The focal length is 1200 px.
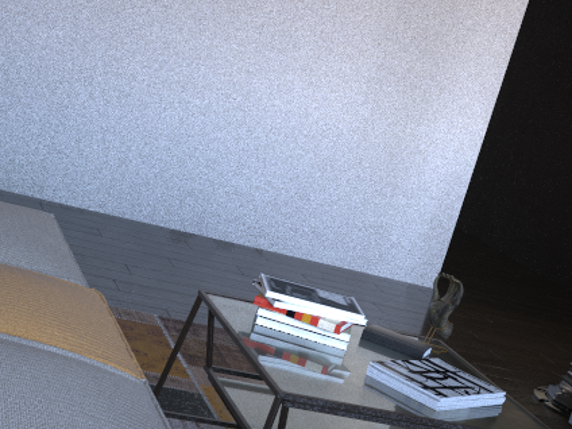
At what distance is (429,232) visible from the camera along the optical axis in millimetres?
6619

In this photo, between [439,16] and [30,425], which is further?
[439,16]

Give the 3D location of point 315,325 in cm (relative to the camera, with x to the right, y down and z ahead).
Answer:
(7, 28, 303)

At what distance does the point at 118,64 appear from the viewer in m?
5.91

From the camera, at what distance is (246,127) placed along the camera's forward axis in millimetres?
6176

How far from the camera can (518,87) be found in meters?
9.41

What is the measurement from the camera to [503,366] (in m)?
5.30

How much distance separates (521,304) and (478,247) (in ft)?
6.34

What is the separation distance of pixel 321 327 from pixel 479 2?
3.76 metres

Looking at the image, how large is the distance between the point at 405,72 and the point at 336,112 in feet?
1.41

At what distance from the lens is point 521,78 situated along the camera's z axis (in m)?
9.40

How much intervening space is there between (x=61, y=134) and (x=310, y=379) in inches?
137

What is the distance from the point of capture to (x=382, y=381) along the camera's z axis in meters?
2.86

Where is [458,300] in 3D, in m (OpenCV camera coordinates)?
(0.48, 0.24, 3.31)

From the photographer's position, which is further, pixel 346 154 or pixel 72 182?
pixel 346 154

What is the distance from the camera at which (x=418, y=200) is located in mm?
6557

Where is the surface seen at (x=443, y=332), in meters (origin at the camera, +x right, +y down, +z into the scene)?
(0.44, 0.33, 3.34)

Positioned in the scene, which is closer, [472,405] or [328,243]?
[472,405]

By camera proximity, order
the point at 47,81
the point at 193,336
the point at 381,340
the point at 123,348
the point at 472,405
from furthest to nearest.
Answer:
the point at 47,81
the point at 193,336
the point at 381,340
the point at 472,405
the point at 123,348

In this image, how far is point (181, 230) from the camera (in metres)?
6.20

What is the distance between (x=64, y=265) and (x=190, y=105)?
2854 millimetres

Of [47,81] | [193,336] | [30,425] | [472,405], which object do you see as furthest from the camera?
[47,81]

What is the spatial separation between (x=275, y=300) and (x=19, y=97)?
315 cm
